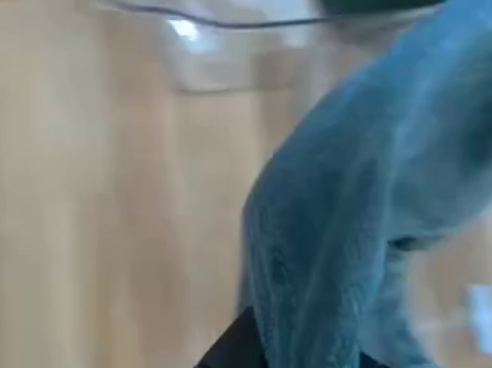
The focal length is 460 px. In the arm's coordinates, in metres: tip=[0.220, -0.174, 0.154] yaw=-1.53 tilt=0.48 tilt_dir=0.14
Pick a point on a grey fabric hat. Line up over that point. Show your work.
Grey fabric hat: pixel (342, 274)
Where the gripper would land: (265, 310)
Gap right in the image ≈ 0.007 m
Gap up in the image ≈ 0.010 m
Image right, in the arm's axes = (cos(yaw), sin(yaw)) = (cos(-1.53), sin(-1.53)) = (0.041, -0.999)
Image up, in the arm's axes = (-sin(yaw), cos(yaw)) = (0.999, 0.041)
Move = gap right · image right + gap up · image up = 0.007 · (0.041, -0.999) + 0.010 · (0.999, 0.041) = (0.010, -0.007) m
New position = tip + move = (0.220, -0.174) + (0.010, -0.007) = (0.230, -0.181) m
Length of the move = √(0.010² + (-0.007)²) = 0.012 m
Lined up before moving (within 0.02 m)? 0.012 < 0.02, so yes
